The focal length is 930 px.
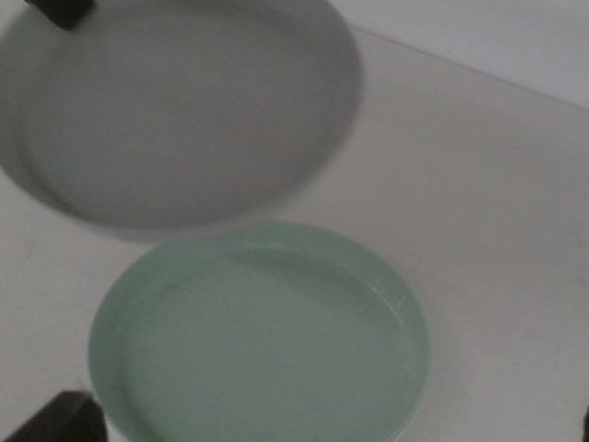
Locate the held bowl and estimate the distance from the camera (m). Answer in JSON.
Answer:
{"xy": [172, 85], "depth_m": 0.469}

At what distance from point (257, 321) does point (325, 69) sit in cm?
15.5

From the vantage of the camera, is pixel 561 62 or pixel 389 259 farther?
pixel 561 62

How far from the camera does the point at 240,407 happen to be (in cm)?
49.7

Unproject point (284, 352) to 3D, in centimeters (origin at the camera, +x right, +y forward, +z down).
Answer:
(-0.6, 52.5, 7.4)

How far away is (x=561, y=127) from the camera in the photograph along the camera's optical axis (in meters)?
0.687

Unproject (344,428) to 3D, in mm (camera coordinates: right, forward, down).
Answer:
(26, 488, 108)

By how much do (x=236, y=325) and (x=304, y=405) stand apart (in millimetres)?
68

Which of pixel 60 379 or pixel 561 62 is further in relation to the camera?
pixel 561 62

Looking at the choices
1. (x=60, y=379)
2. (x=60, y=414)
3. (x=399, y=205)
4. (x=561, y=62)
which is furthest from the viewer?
(x=561, y=62)

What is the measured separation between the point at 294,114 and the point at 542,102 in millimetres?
308

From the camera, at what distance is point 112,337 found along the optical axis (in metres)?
0.523

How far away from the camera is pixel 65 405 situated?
10.9 cm

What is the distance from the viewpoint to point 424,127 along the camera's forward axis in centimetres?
68.5

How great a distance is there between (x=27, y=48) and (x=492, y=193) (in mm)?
321

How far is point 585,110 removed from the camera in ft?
2.306

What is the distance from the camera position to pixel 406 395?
0.500 meters

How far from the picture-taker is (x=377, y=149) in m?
0.664
